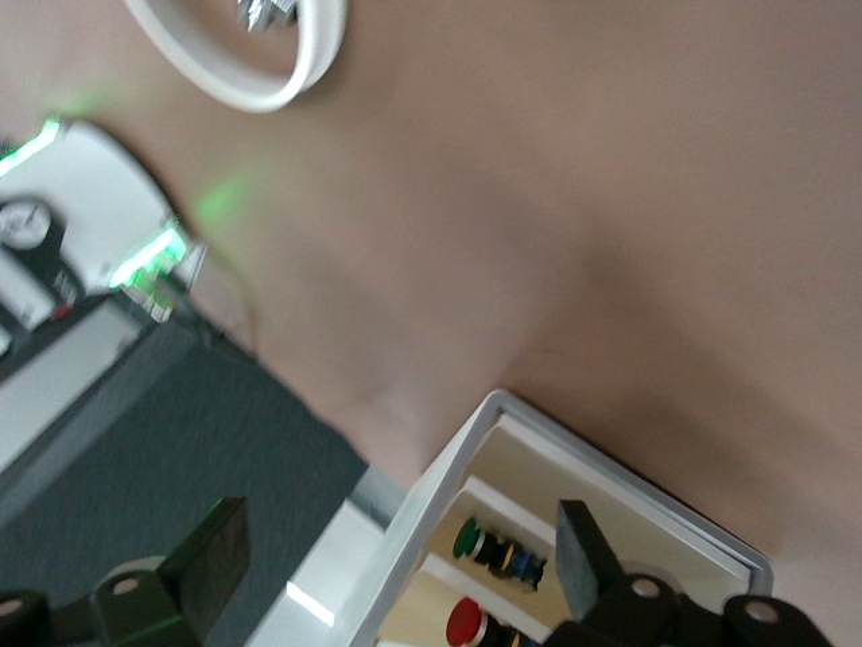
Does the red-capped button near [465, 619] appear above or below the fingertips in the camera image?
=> The red-capped button near [465, 619] appears below the fingertips in the camera image.
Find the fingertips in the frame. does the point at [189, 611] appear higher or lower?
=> In the frame, the point at [189, 611] appears lower than the fingertips.
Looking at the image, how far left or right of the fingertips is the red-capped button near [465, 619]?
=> Best guess: 3.3cm to the right.
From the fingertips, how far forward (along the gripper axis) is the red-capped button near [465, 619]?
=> The red-capped button near [465, 619] is 22.1cm ahead.
